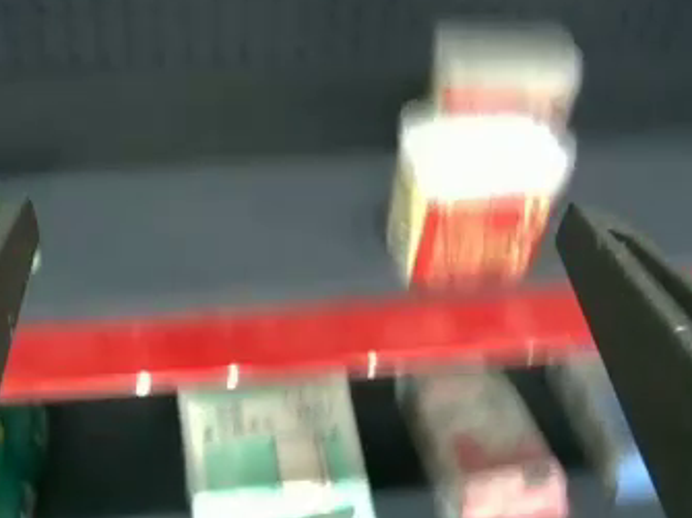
depth reading for point (234, 221) (centimeters): 42.2
point (267, 265) camera depth (centimeters): 39.4
point (312, 23) vs point (219, 353) farther: point (312, 23)
depth to point (443, 320) (centimeters): 39.6
lens-to-point (628, 300) distance (centimeters): 11.6
depth to point (688, 31) (centimeters): 67.6
